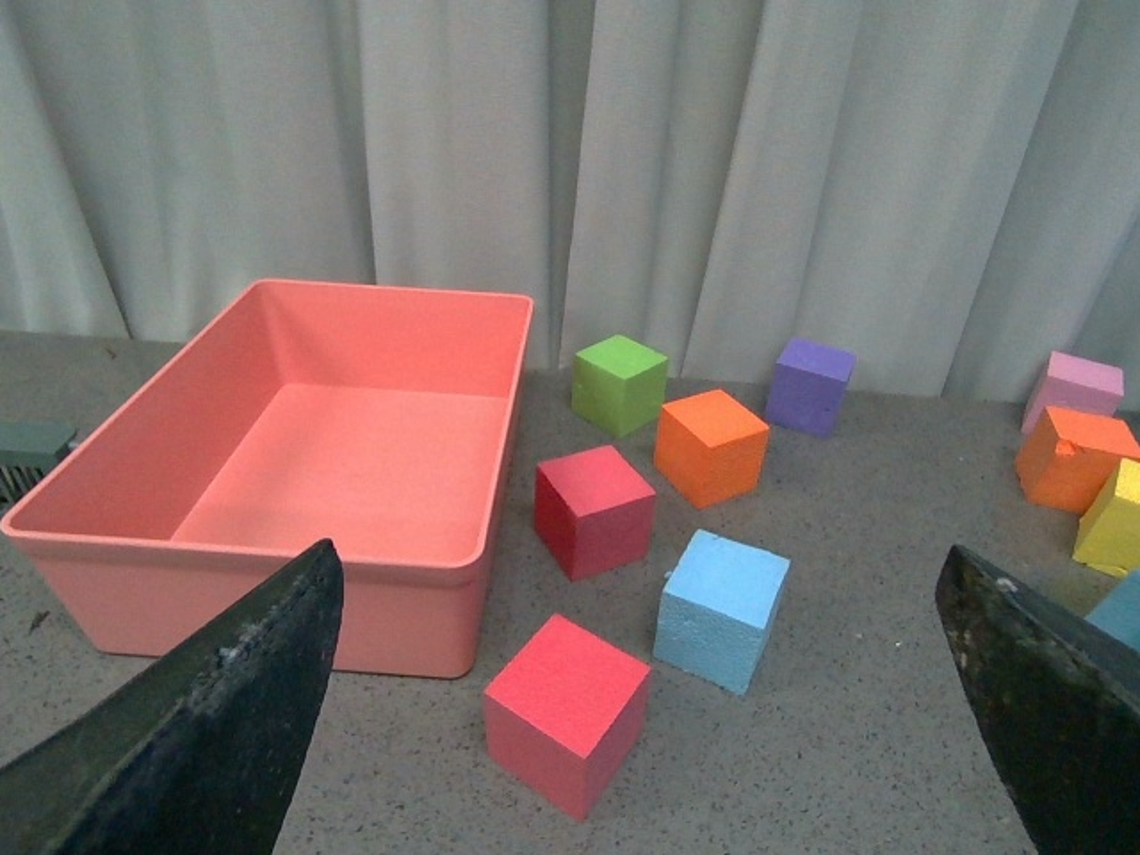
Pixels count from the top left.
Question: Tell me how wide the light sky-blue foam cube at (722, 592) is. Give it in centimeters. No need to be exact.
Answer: Around 6 centimeters, I'd say.

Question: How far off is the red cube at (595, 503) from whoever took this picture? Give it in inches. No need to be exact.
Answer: I'd estimate 18 inches.

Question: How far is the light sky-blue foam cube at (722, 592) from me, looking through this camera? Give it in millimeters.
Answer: I'd estimate 396 millimeters.

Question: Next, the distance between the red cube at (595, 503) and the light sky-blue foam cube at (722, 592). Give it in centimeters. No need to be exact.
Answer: Somewhere around 10 centimeters.

